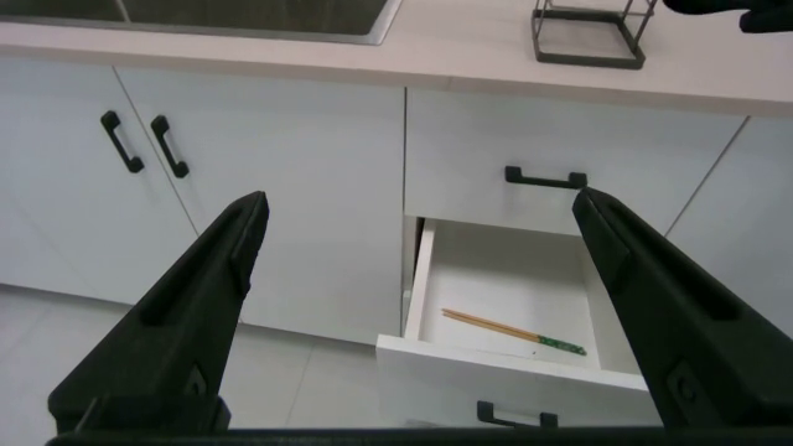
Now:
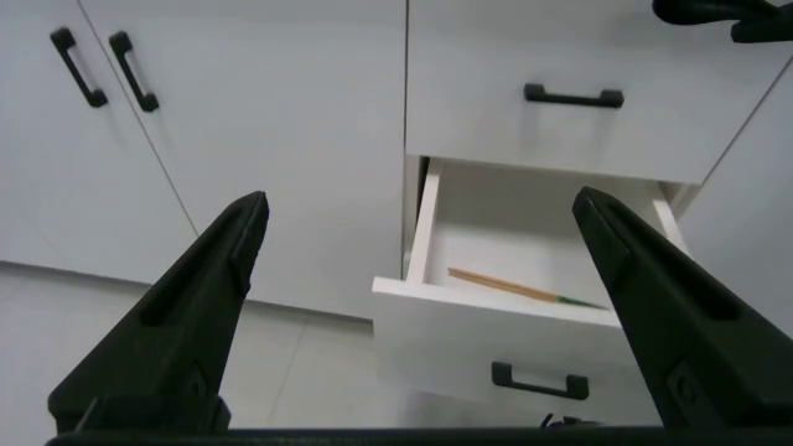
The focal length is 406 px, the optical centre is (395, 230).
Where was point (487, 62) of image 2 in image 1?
[474, 150]
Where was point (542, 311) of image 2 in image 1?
[517, 366]
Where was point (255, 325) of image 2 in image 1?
[266, 348]
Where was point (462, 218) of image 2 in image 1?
[456, 260]
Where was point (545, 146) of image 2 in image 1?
[525, 213]
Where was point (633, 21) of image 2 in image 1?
[593, 125]
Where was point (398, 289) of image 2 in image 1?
[398, 345]
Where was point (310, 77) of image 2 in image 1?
[323, 155]
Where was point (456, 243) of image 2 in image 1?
[450, 284]
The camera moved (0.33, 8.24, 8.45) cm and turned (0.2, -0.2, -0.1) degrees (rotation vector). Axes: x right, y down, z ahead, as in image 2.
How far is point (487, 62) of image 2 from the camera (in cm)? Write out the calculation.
In image 1: (474, 150)
Lens distortion: small
Corrected for the turn = (474, 150) rotated by (-0.2, 0.2, 0.1) degrees = (476, 152)
Parallax in y = 152 - 62 = 90 px
Pixels from centre = 152 - 230 = -78 px
Depth = (focal length × move down - pixels from centre × move ahead) / parallax = (406 × 8.24 - (-78) × 8.45) / 90 = (3345.44 - (-659.1)) / 90 = 4004.54 / 90 = 44.5 cm
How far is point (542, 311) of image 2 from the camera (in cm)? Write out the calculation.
In image 1: (517, 366)
Lens distortion: small
Corrected for the turn = (517, 366) rotated by (-0.2, 0.2, 0.1) degrees = (518, 368)
Parallax in y = 368 - 311 = 57 px
Pixels from centre = 368 - 230 = 138 px
Depth = (focal length × move down - pixels from centre × move ahead) / parallax = (406 × 8.24 - 138 × 8.45) / 57 = (3345.44 - 1166.1) / 57 = 2179.34 / 57 = 38.2 cm
